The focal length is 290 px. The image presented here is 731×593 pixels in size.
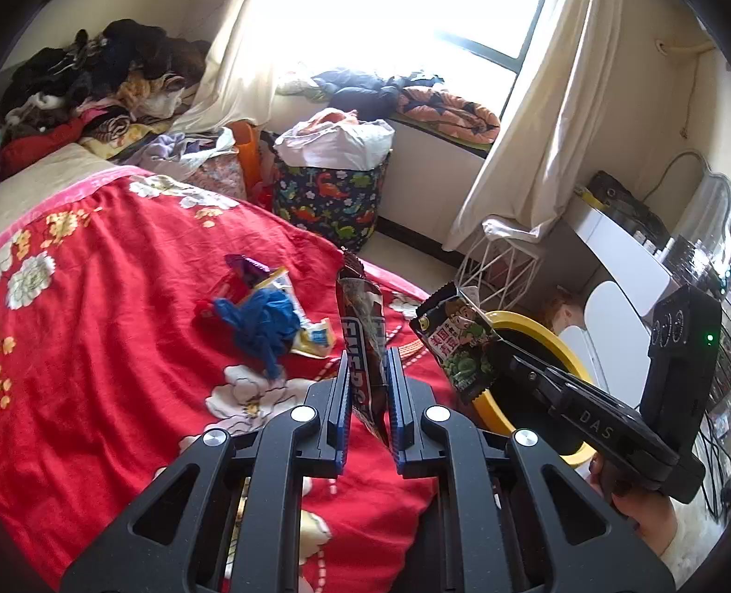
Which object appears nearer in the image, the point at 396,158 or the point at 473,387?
the point at 473,387

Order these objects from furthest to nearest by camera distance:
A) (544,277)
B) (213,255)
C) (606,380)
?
(544,277) → (606,380) → (213,255)

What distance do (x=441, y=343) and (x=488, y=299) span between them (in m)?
1.302

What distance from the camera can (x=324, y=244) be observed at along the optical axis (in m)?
0.388

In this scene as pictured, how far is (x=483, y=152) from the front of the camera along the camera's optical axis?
1208 millimetres

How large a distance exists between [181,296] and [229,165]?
1.226 metres

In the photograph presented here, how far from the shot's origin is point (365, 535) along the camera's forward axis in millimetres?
150

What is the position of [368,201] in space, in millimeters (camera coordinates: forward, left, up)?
(1228, -15, 422)

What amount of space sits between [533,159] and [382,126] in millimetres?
708

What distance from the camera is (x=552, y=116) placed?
85.6 centimetres

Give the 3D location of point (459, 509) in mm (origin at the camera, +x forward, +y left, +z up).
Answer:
(44, -19, -43)

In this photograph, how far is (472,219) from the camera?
1250 mm

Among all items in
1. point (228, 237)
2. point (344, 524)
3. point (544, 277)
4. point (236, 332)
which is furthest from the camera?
point (544, 277)

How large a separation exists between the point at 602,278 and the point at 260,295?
64.65 inches

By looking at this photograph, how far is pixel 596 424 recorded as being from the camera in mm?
90

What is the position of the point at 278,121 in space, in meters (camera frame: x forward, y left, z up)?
(1.413, 0.515, 1.033)

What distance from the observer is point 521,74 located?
104.6 centimetres

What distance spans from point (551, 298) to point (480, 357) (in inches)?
52.21

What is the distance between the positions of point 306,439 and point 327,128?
3.830ft

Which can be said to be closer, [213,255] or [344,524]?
[344,524]

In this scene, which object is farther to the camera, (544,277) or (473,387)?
(544,277)

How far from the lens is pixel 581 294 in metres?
1.254

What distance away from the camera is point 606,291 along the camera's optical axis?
2.132ft
